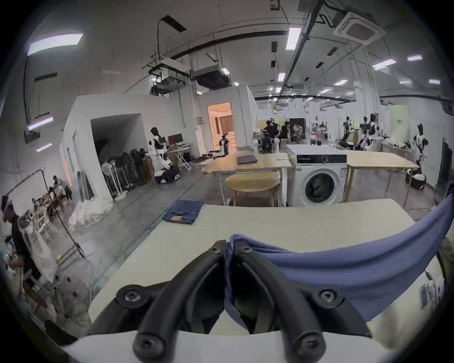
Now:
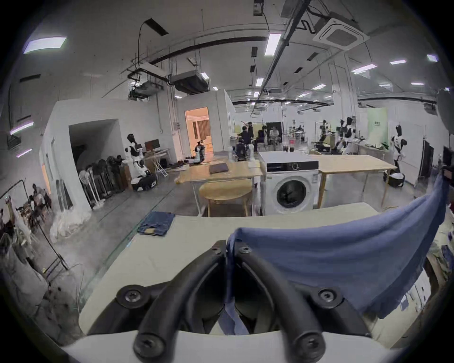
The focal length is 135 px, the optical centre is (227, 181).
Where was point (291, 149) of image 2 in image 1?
[319, 143]
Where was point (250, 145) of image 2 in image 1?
[276, 139]
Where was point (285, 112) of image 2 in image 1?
[307, 108]
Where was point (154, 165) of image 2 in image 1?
[177, 158]
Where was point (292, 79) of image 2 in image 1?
[314, 74]
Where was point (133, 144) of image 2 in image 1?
[157, 137]
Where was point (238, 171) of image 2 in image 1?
[266, 162]
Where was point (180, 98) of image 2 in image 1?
[202, 94]
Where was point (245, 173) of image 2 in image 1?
[274, 165]
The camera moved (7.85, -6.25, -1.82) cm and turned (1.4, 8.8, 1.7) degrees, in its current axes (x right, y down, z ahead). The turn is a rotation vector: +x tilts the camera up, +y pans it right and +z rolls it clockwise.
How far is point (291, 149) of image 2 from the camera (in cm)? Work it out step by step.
In image 1: (319, 143)
Lens distortion: too large to triangulate
Depth ~ 156.4 cm
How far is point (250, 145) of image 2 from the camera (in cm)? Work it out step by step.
In image 1: (276, 139)
Lens distortion: small
Corrected for the turn = (276, 139) rotated by (-1.4, -8.8, -1.7) degrees = (252, 143)
Shift in x = 252 - 250 = 2 px, too small to triangulate
Depth ~ 261.5 cm
